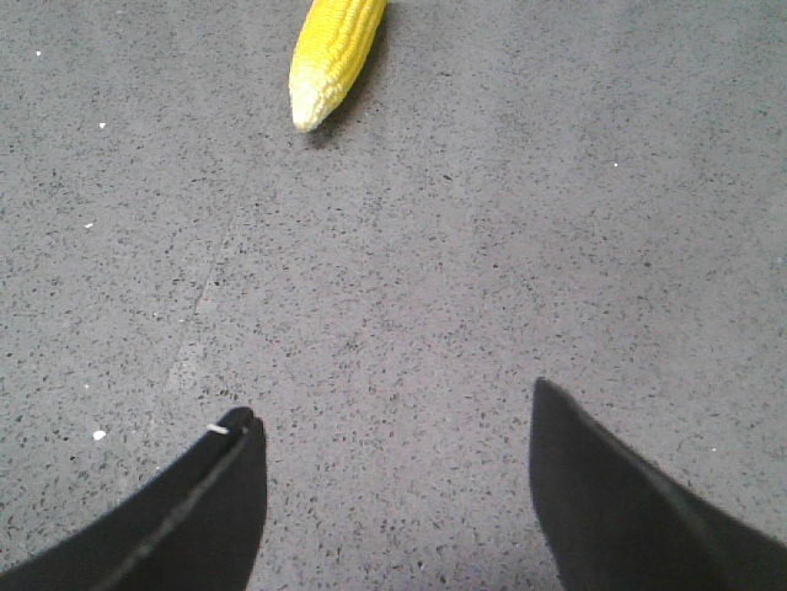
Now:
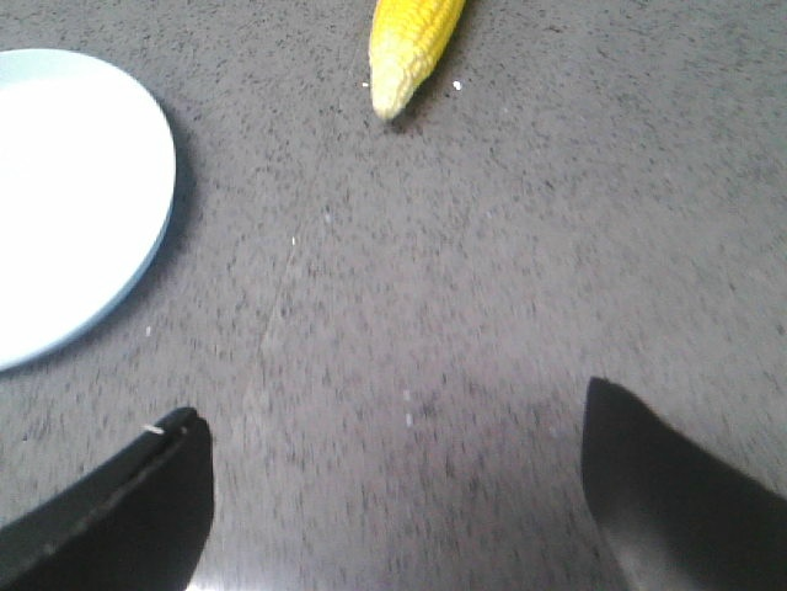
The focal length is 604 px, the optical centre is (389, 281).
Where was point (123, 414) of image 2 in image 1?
[62, 373]
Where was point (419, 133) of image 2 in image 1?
[336, 148]
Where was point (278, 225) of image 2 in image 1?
[213, 219]
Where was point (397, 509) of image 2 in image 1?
[325, 428]
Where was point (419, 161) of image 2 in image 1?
[337, 167]
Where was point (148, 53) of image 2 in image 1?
[99, 104]
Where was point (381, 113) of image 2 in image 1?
[300, 126]
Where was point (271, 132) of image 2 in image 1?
[206, 153]
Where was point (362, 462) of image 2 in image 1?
[291, 393]
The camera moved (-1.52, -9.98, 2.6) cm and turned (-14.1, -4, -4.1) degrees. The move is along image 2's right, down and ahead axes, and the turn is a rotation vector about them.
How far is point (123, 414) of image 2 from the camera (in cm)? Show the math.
Match in image 1: (62, 373)
Lens distortion: small
With the camera's turn undone = (62, 373) rotated by (14.1, 4, 4.1) degrees = (115, 202)
Parallax in y = 202 - 414 = -212 px
Pixels from centre = 202 - 281 = -79 px
Depth = (focal length * move down - pixels from centre * move ahead) / parallax = (604 * (-9.98) - (-79) * 2.6) / (-212) = (-6027.92 - (-205.4)) / (-212) = -5822.52 / (-212) = 27.5 cm
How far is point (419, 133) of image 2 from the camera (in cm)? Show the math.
Match in image 1: (336, 148)
Lens distortion: small
With the camera's turn undone = (336, 148) rotated by (14.1, 4, 4.1) degrees = (392, -22)
Parallax in y = -22 - 133 = -155 px
Pixels from centre = -22 - 281 = -303 px
Depth = (focal length * move down - pixels from centre * move ahead) / parallax = (604 * (-9.98) - (-303) * 2.6) / (-155) = (-6027.92 - (-787.8)) / (-155) = -5240.12 / (-155) = 33.8 cm
